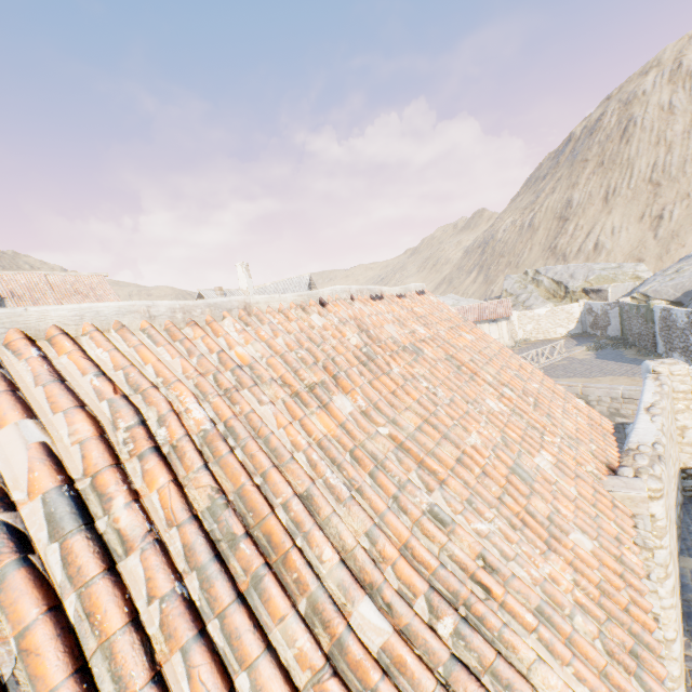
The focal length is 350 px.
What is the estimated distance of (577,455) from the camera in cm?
433

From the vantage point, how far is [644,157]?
5706cm

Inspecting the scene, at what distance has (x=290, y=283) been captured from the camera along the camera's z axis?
3172 cm

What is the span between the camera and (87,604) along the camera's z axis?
1.31 m

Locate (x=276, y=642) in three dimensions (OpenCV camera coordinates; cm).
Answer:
(-30, 128, 149)

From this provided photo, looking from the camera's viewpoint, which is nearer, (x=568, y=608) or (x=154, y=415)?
(x=154, y=415)

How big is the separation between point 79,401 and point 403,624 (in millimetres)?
2111

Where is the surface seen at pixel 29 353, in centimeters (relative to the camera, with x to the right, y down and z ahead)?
(-181, 4, 198)

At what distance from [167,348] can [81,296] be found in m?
31.4

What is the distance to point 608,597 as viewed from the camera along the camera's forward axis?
2.66m

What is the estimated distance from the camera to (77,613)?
129cm

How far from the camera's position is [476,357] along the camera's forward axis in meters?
5.57

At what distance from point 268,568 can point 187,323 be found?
203 centimetres

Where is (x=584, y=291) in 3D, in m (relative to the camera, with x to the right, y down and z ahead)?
(23.21, -5.32, 33.69)

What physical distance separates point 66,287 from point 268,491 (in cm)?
3311

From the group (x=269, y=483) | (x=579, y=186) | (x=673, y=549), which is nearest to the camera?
(x=269, y=483)

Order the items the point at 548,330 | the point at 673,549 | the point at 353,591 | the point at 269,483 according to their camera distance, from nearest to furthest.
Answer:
the point at 353,591, the point at 269,483, the point at 673,549, the point at 548,330

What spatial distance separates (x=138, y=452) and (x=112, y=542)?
1.47ft

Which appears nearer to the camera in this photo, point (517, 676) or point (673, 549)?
point (517, 676)

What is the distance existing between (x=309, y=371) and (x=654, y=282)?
110 feet

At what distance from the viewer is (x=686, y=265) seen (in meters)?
26.3

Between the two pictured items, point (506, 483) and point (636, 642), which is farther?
point (506, 483)

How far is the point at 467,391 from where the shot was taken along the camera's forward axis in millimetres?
4363
